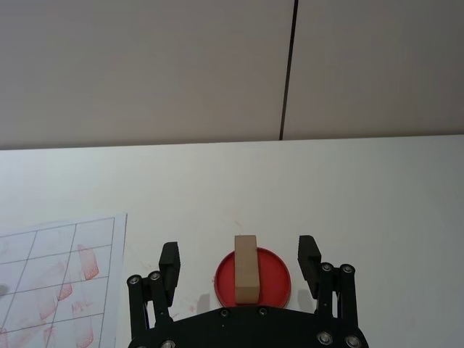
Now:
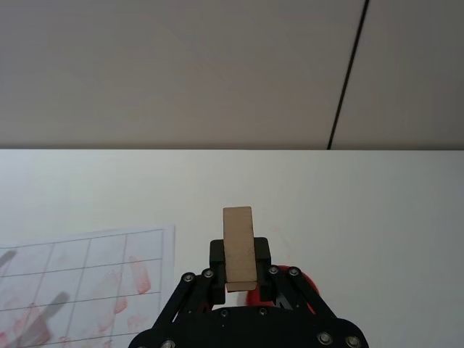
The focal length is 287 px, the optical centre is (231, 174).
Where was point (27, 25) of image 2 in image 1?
out of view
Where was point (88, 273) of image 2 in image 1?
[32, 264]
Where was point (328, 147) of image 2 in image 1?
[280, 137]
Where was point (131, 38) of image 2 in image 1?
[81, 30]
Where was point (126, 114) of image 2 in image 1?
[80, 109]
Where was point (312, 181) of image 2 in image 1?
[263, 168]
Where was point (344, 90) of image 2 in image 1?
[287, 81]
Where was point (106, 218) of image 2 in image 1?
[55, 210]
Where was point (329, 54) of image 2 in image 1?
[269, 45]
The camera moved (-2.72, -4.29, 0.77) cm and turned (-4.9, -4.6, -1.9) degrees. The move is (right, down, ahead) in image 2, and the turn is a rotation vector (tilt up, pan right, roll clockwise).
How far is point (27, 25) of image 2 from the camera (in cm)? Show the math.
Same point in image 1: out of view, so can't triangulate
Depth ≈ 28.1 cm
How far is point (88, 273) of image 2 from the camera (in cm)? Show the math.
Same point in image 1: (32, 264)
Lens distortion: small
With the camera's turn undone = (32, 264) rotated by (4.9, 4.6, 1.9) degrees = (66, 228)
Shift in y = 228 - 273 = -45 px
Pixels from centre = 228 - 174 = 54 px
Depth = (focal length * move down - pixels from centre * move ahead) / shift = (287 * (-4.29) - 54 * 0.77) / (-45) = (-1231.23 - 41.58) / (-45) = -1272.81 / (-45) = 28.3 cm
